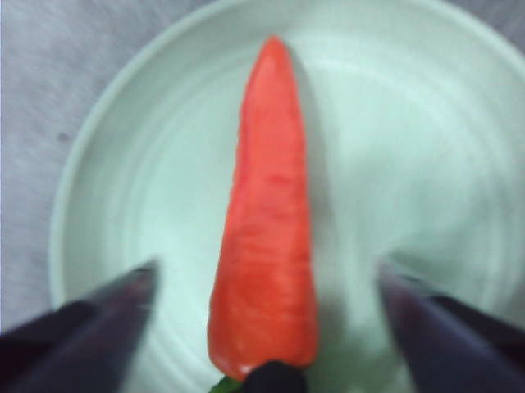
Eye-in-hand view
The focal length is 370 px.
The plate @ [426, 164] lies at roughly 6 in from the camera.
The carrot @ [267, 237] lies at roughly 5 in from the camera.
